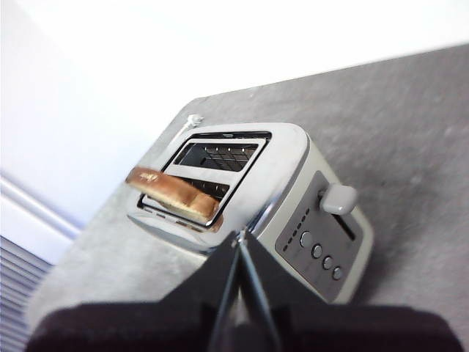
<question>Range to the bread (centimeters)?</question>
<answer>Its depth is about 29.1 cm.</answer>
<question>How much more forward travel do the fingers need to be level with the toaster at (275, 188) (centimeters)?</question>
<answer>14.2 cm from the fingertips.</answer>
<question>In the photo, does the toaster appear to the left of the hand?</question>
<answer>No</answer>
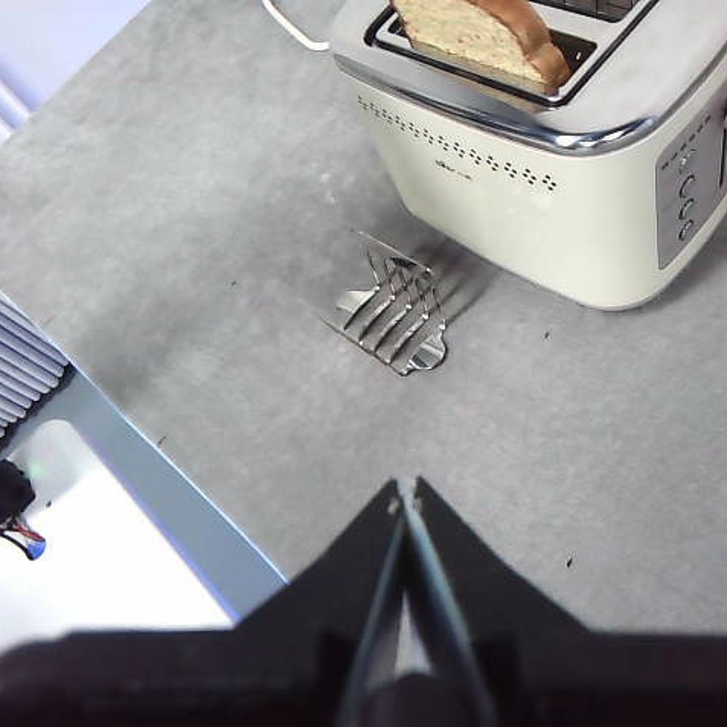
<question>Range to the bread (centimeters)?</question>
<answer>Its depth is about 35.7 cm.</answer>
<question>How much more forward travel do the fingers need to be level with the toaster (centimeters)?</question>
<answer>27.6 cm from the fingertips.</answer>
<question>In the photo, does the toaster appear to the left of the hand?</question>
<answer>No</answer>
